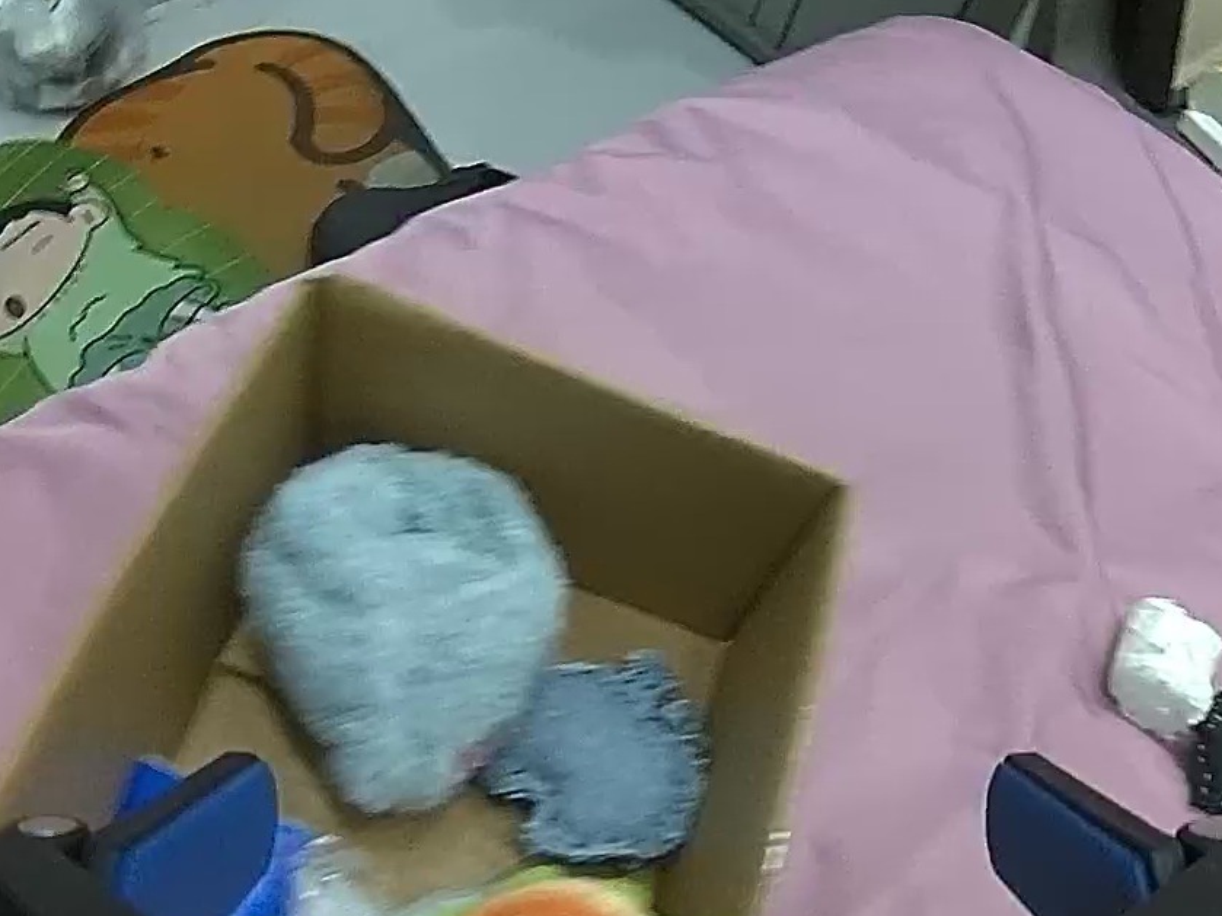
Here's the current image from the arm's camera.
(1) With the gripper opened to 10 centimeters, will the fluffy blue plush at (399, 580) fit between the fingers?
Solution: yes
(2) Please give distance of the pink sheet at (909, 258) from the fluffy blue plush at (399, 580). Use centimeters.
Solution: about 31.3 centimeters
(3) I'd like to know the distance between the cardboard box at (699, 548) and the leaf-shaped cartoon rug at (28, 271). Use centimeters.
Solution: about 87.0 centimeters
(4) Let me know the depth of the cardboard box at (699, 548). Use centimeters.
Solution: about 30.8 centimeters
